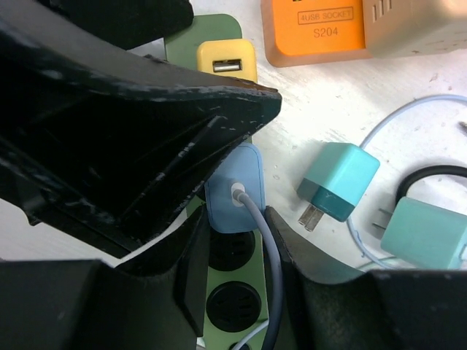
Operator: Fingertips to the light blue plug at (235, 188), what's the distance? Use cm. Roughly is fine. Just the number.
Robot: 2
